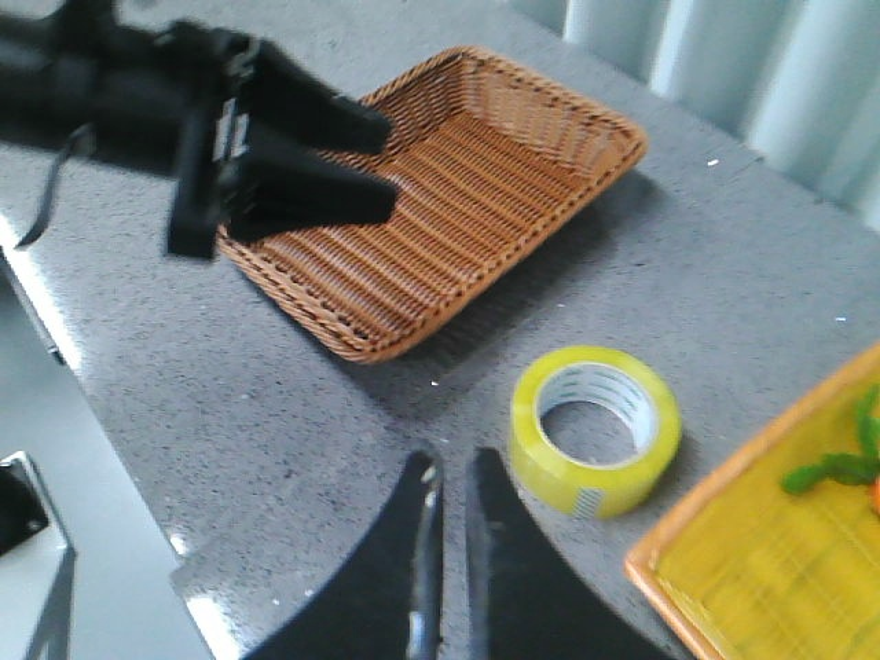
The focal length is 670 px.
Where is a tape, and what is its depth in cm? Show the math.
Location: (602, 377)
Endpoints: (595, 347), (595, 516)
Apparent span = 516 - 347 = 169 px
Actual span ≈ 11.6 cm
Distance = focal length * actual span / apparent span = 670 * 11.6 / 169 = 46.0 cm
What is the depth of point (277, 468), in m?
0.482
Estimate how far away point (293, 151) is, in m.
0.282
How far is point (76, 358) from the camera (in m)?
0.548
